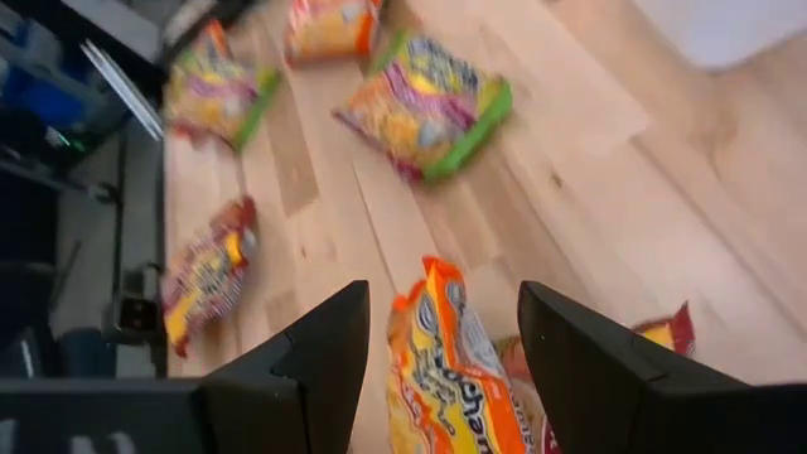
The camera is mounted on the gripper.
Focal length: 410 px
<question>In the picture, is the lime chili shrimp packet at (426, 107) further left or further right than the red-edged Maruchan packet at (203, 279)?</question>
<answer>Right</answer>
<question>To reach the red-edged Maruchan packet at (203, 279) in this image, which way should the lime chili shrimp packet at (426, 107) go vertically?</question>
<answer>Down</answer>
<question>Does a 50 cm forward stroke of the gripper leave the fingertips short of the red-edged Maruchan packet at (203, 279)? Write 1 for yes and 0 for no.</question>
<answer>0</answer>
